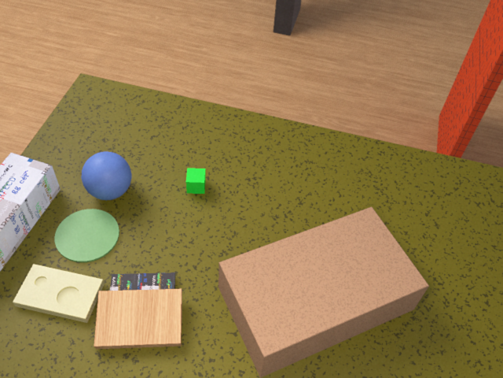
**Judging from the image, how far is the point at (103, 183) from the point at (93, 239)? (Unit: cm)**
About 8.5cm.

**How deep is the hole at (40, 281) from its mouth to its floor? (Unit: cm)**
About 0.4cm.

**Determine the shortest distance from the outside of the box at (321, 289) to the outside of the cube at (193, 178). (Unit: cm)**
About 16.4cm.

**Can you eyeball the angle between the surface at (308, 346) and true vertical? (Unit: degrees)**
About 0°.

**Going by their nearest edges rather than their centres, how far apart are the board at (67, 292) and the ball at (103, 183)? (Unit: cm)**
About 12.2cm.

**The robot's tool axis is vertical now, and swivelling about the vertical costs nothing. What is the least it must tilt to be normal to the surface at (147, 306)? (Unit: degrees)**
About 10°.

